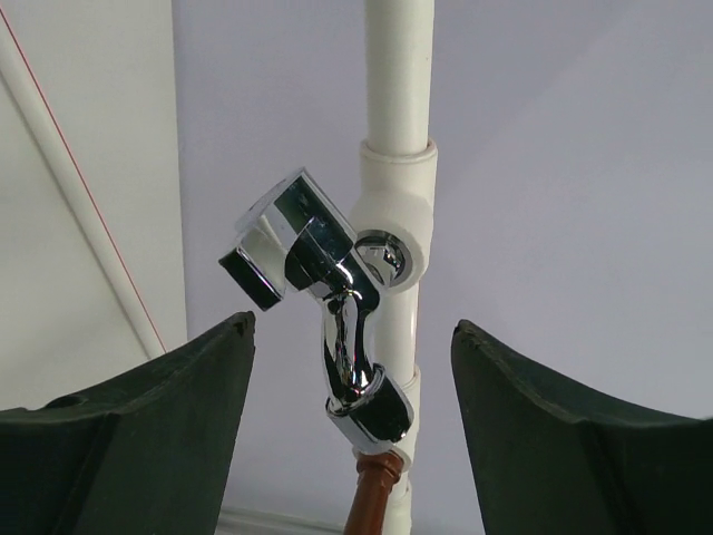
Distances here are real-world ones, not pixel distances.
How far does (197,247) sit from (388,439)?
647 mm

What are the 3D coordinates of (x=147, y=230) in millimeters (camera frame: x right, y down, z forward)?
(-300, -52, 618)

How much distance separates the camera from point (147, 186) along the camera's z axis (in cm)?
61.1

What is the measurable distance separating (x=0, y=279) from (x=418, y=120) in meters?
0.436

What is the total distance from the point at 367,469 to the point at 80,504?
0.219 meters

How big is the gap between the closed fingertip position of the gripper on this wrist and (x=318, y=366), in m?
0.601

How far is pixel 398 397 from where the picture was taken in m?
0.135

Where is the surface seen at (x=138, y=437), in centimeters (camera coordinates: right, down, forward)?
(-3.4, 2.7, 6.7)

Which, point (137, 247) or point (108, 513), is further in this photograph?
point (137, 247)

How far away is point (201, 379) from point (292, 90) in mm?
617

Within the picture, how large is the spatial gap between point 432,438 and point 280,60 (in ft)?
2.091

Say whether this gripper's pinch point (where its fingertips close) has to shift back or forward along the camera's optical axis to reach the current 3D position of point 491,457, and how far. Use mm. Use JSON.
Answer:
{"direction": "back", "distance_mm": 55}

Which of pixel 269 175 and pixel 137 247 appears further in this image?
pixel 269 175

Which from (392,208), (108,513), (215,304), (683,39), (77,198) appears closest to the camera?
(108,513)

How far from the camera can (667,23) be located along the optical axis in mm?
547

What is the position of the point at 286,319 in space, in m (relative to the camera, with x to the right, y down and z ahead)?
(-0.117, 0.086, 0.719)

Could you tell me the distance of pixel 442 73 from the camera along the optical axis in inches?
23.68

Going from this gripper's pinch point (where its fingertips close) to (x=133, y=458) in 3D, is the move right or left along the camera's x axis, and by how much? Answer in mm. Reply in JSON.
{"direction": "left", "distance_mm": 32}

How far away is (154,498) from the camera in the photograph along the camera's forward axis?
75mm

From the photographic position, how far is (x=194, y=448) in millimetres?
90

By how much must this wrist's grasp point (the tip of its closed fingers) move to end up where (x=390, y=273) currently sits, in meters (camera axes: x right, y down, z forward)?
(0.016, -0.015, 0.025)

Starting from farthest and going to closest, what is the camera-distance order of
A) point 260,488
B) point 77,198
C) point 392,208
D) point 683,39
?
point 260,488, point 683,39, point 77,198, point 392,208

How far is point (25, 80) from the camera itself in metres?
0.399

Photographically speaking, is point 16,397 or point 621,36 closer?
point 16,397

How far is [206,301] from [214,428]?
0.669 m

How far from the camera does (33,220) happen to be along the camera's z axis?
43.7cm

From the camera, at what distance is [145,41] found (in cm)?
58.1
